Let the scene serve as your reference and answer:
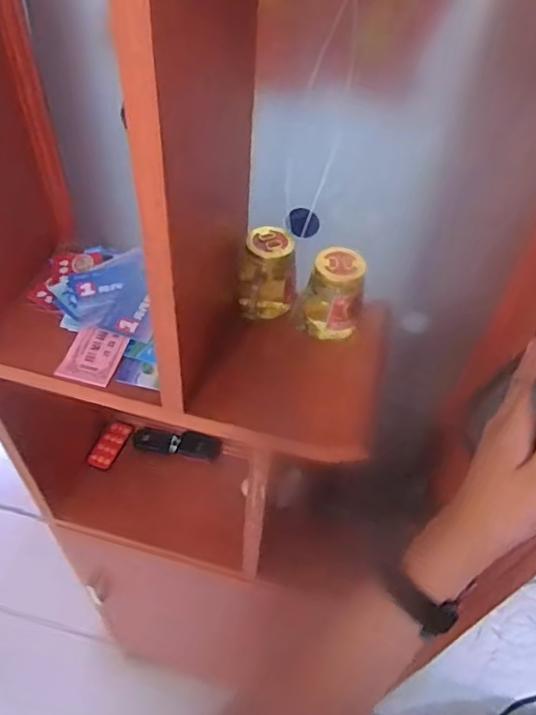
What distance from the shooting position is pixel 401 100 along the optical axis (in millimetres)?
488

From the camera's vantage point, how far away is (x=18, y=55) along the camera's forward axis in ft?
1.633

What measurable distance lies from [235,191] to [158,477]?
560 millimetres

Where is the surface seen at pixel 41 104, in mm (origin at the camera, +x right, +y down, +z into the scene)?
(-224, -251, 534)

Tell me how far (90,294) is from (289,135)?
0.266 metres

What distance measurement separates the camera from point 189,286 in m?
0.538

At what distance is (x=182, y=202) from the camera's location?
488 mm

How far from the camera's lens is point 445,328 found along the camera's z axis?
1.904 feet

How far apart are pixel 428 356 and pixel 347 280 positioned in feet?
0.497

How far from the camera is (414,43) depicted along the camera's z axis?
17.67 inches

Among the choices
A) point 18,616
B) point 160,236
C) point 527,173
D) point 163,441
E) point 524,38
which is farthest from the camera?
point 18,616

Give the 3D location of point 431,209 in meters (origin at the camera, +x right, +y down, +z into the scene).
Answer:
(0.164, -0.148, 0.540)

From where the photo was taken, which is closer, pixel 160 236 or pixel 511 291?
pixel 160 236

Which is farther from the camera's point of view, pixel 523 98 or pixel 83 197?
pixel 83 197

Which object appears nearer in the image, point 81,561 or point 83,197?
point 83,197

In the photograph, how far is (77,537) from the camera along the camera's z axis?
939 mm

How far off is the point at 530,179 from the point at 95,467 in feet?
2.399

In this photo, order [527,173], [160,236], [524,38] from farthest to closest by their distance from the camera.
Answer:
[527,173] → [524,38] → [160,236]

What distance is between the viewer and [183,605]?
112.4 cm

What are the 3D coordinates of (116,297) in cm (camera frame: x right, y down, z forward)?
(-16.4, -6.5, 58.1)

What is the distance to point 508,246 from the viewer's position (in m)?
0.516

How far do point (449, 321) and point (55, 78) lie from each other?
46.7cm

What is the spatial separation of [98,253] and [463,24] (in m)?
0.433
